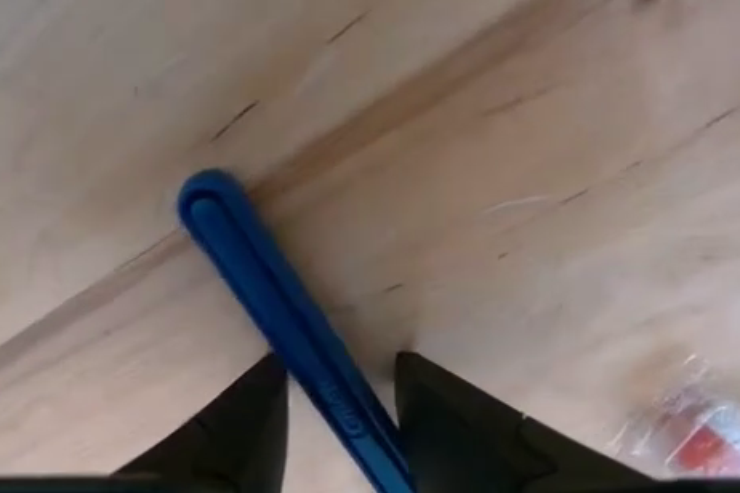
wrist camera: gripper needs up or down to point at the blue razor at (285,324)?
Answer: Up.
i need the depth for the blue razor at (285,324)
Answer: 0.092 m.
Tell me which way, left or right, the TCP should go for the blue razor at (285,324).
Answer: Left.
